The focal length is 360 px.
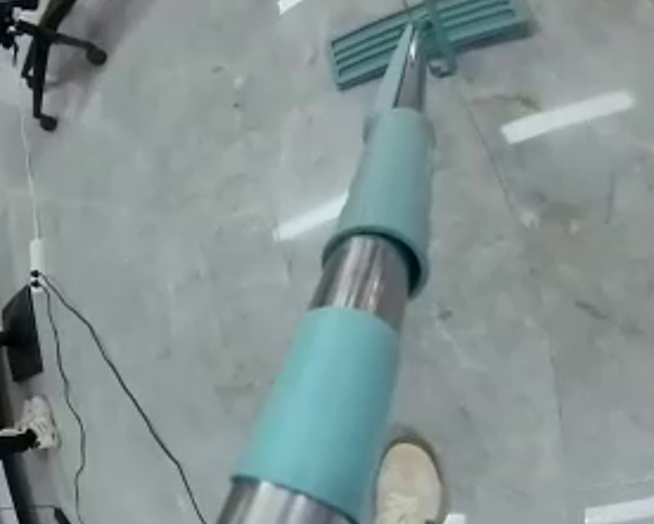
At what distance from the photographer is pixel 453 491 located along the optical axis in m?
0.499

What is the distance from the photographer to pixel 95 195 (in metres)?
0.954

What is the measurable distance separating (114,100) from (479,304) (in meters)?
1.080

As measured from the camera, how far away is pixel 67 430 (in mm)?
960

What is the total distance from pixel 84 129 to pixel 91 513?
1.391 m

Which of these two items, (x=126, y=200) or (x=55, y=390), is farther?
(x=55, y=390)

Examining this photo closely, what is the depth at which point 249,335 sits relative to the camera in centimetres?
68.2

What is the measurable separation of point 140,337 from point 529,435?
857 millimetres

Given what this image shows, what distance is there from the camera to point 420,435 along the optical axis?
21.07 inches

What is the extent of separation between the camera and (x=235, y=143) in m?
0.743

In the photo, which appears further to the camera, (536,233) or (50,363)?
(50,363)

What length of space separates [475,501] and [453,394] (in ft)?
0.579

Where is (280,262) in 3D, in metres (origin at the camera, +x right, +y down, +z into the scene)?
(-0.084, -0.002, 0.672)

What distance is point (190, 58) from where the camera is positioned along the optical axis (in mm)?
826

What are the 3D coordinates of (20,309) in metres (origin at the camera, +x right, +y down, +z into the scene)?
(-1.258, 0.125, 1.123)

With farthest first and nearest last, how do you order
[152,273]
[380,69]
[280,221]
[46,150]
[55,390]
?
[46,150] > [55,390] > [152,273] > [280,221] > [380,69]

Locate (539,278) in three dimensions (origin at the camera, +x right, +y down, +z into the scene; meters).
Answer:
(0.296, 0.010, 0.498)

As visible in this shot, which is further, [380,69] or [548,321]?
[380,69]

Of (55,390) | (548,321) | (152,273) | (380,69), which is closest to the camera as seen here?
(548,321)

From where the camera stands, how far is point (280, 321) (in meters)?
0.657

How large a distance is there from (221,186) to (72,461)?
1142 mm

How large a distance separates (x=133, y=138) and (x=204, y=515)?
3.347ft

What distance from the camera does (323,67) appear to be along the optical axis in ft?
2.207
